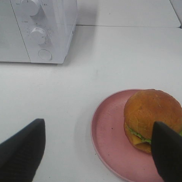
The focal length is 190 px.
jaw alignment to the pink plate at (108, 136): Right 1.9 centimetres; down 16.2 centimetres.
the burger at (153, 113) distance along gripper axis: 16.2 centimetres.
the burger at (153, 113) lateral displacement from the fingertips: Right 8.7 centimetres.
remaining stroke from the gripper tips to the pink plate at (108, 136): 21.7 centimetres.
